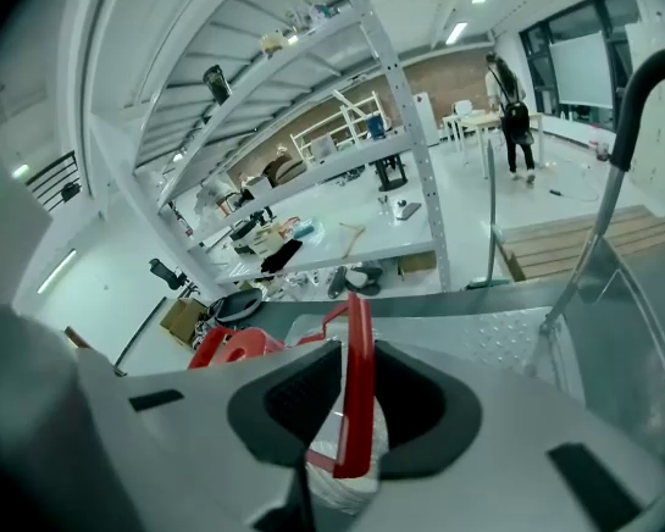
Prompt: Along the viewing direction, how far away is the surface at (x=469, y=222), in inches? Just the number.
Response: 58.4

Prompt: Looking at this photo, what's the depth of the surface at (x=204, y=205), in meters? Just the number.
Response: 1.307

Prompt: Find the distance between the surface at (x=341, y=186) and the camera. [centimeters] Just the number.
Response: 441.1

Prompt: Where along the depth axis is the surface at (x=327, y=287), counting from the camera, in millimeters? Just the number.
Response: 1467

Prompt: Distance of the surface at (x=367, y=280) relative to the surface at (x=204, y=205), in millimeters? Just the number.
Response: 1402

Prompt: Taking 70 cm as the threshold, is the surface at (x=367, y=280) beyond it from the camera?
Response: Yes.

